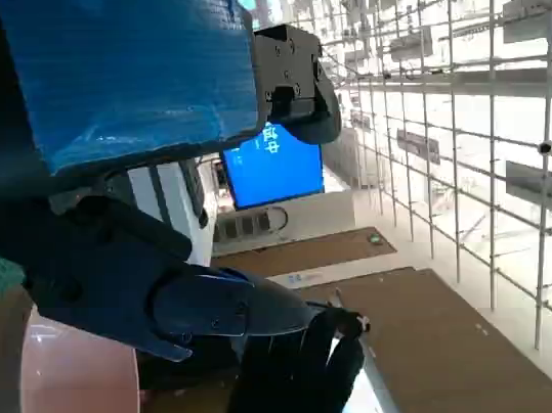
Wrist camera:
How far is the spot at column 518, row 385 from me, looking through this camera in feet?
approx. 6.9 feet
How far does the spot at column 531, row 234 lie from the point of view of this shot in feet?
approx. 8.8 feet
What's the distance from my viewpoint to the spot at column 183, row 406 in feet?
approx. 7.4 feet
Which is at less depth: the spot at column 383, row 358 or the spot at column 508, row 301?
the spot at column 383, row 358
